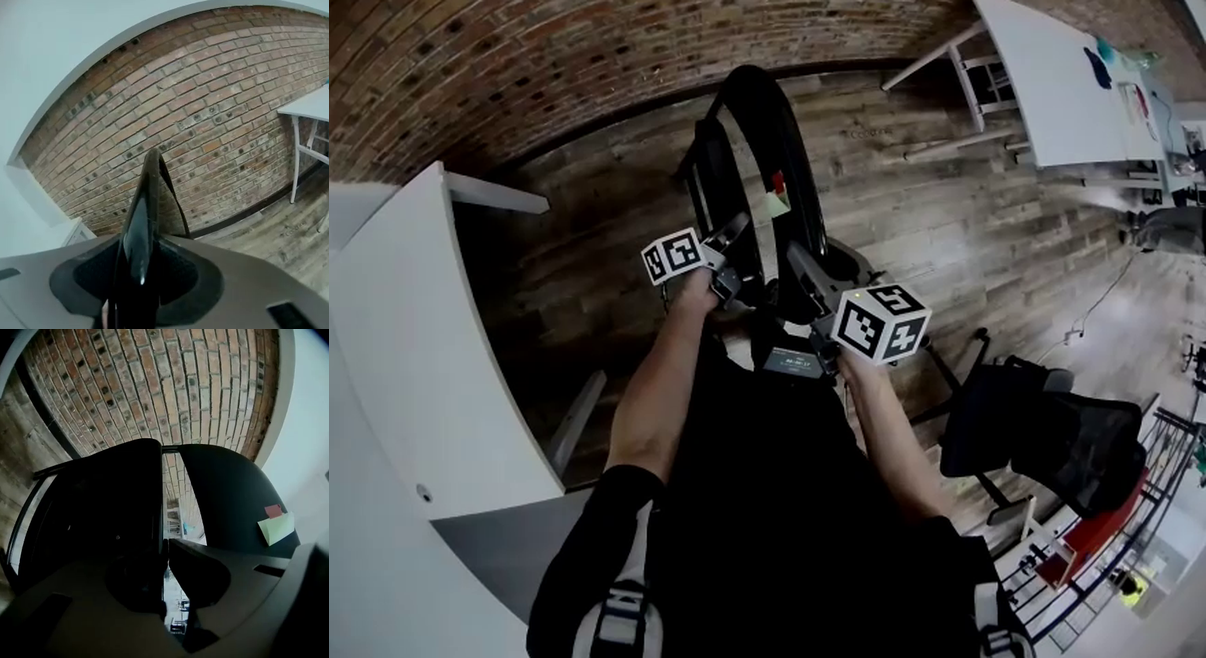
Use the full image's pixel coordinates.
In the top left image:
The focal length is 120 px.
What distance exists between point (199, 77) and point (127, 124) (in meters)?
0.450

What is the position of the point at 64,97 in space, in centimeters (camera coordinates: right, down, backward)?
(-55.5, -41.5, -52.4)

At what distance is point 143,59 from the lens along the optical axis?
0.517 m

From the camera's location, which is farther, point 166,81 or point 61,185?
point 61,185

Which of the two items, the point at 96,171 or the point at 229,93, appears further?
the point at 96,171

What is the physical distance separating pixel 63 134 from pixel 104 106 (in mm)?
338

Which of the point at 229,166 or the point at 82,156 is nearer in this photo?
the point at 82,156

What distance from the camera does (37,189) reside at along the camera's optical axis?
670mm

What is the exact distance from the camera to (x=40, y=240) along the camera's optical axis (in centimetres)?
50.2

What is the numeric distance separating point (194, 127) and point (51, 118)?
0.866m

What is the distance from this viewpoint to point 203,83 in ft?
1.915

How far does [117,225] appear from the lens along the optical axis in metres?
0.889

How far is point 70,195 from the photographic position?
2.492 feet

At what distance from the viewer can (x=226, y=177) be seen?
780 mm

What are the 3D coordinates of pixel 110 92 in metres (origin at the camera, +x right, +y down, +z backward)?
(-0.266, -0.387, -0.556)

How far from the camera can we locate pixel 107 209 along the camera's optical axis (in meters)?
0.817

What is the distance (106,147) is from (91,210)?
555 mm

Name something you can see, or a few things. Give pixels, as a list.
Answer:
- folding chair (151, 182)
